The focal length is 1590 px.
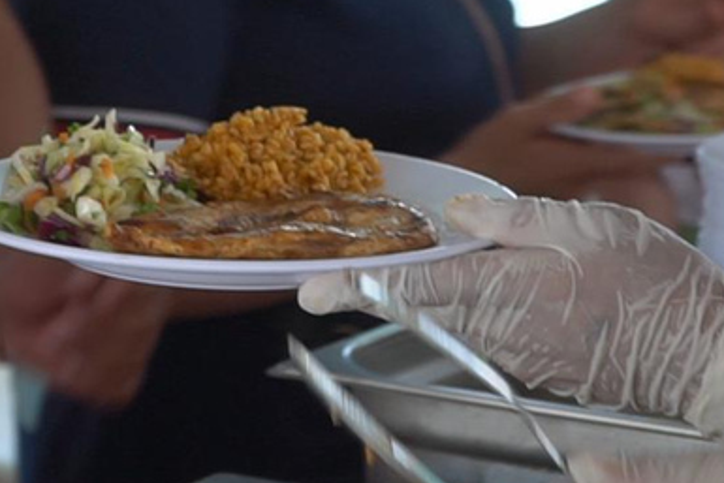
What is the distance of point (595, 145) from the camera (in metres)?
1.75

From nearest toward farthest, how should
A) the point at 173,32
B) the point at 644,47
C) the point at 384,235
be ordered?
the point at 384,235 → the point at 173,32 → the point at 644,47

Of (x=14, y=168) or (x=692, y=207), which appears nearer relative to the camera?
(x=14, y=168)

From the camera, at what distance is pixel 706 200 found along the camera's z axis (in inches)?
50.6

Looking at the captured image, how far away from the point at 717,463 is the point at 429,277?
0.22m

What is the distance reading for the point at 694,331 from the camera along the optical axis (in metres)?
0.88

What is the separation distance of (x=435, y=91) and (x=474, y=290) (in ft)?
3.15

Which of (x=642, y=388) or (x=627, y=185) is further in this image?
(x=627, y=185)

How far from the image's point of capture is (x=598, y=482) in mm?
649

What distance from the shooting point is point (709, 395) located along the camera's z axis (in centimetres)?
90

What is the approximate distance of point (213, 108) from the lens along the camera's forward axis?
1.67m

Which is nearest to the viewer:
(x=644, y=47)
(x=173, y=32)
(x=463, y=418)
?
(x=463, y=418)

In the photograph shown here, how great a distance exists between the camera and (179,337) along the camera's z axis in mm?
1723

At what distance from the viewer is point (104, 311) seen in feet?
4.51

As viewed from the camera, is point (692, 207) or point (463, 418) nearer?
point (463, 418)

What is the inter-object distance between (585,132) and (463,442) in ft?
2.33

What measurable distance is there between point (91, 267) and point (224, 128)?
151 mm

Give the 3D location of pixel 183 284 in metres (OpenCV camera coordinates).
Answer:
(-0.09, 0.02, 0.82)

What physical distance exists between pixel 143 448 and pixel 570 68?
0.70m

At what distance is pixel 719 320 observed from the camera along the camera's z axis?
0.89m

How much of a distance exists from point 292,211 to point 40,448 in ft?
3.66

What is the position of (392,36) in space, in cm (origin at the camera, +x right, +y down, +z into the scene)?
(3, -22, 174)

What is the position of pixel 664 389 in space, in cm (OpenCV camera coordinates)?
(17, 8, 90)
